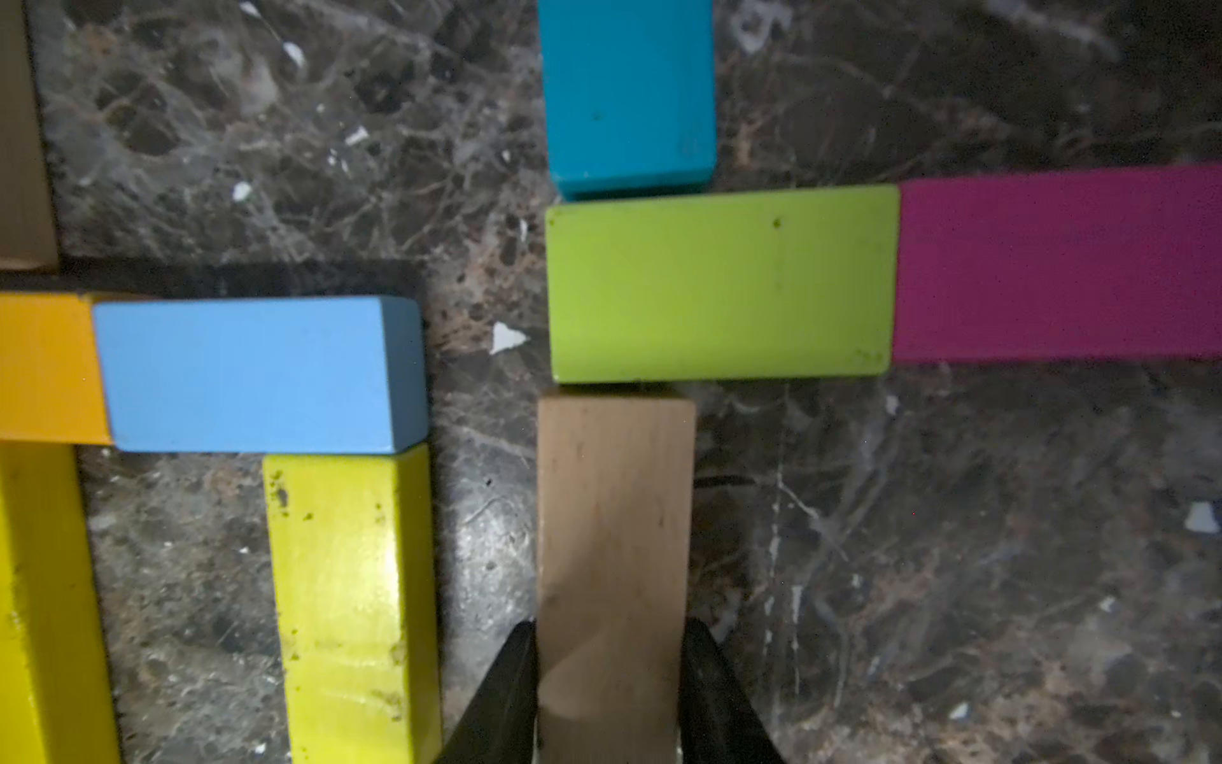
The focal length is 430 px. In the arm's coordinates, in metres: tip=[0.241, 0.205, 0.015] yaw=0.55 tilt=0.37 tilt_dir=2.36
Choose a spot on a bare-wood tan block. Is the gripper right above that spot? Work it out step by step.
Bare-wood tan block: pixel (615, 516)
Spot straight below the gripper: (607, 638)
Offset right in the image ≈ 0.002 m
Offset up in the image ≈ 0.030 m
Image right, in the arm's axes = (cos(yaw), sin(yaw)) = (cos(0.55), sin(0.55)) = (0.853, 0.523)
Image up, in the arm's axes = (-sin(yaw), cos(yaw)) = (-0.523, 0.853)
Move = offset right × image right + offset up × image up = 0.002 × (0.853, 0.523) + 0.030 × (-0.523, 0.853) = (-0.014, 0.027) m
Goal = tip + move = (0.241, 0.205) + (-0.014, 0.027) = (0.227, 0.232) m
Distance to move = √((-0.014)² + 0.027²) = 0.030 m
Lined up (within 0.02 m)? 0.030 ≥ 0.02, so no
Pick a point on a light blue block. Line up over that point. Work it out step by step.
Light blue block: pixel (251, 373)
Spot straight below the gripper: (607, 638)
Offset right in the image ≈ -0.070 m
Offset up in the image ≈ 0.055 m
Image right, in the arm's axes = (cos(yaw), sin(yaw)) = (cos(0.55), sin(0.55)) = (0.853, 0.523)
Image up, in the arm's axes = (-sin(yaw), cos(yaw)) = (-0.523, 0.853)
Move = offset right × image right + offset up × image up = -0.070 × (0.853, 0.523) + 0.055 × (-0.523, 0.853) = (-0.088, 0.010) m
Goal = tip + move = (0.241, 0.205) + (-0.088, 0.010) = (0.153, 0.215) m
Distance to move = √((-0.088)² + 0.010²) = 0.089 m
Lined up to begin with (within 0.02 m)? 0.089 ≥ 0.02, so no
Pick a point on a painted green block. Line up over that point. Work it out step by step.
Painted green block: pixel (720, 284)
Spot straight below the gripper: (607, 638)
Offset right in the image ≈ 0.021 m
Offset up in the image ≈ 0.070 m
Image right, in the arm's axes = (cos(yaw), sin(yaw)) = (cos(0.55), sin(0.55)) = (0.853, 0.523)
Image up, in the arm's axes = (-sin(yaw), cos(yaw)) = (-0.523, 0.853)
Move = offset right × image right + offset up × image up = 0.021 × (0.853, 0.523) + 0.070 × (-0.523, 0.853) = (-0.019, 0.071) m
Goal = tip + move = (0.241, 0.205) + (-0.019, 0.071) = (0.222, 0.276) m
Distance to move = √((-0.019)² + 0.071²) = 0.073 m
Lined up to begin with (within 0.02 m)? 0.073 ≥ 0.02, so no
